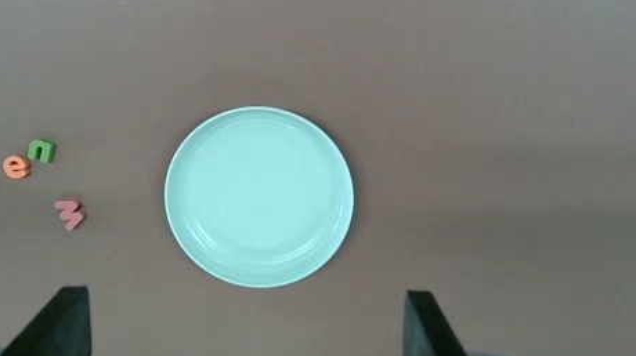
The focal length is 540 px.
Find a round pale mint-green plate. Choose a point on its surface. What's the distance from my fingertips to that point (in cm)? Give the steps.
Where the fingertips would meet: pixel (251, 302), depth ≈ 16.4 cm
Round pale mint-green plate: pixel (260, 188), depth ≈ 57.9 cm
Forward = object depth - fingertip depth = 57.9 - 16.4 = 41.5 cm
Right of the fingertips ≈ -1.8 cm
Down from the fingertips ≈ 2.7 cm
Total distance = √(forward² + right² + down²) = √(41.5² + (-1.8)² + 2.7²) = 41.6 cm
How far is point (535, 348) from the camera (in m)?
0.593
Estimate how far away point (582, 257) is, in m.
0.575
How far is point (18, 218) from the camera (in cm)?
60.4
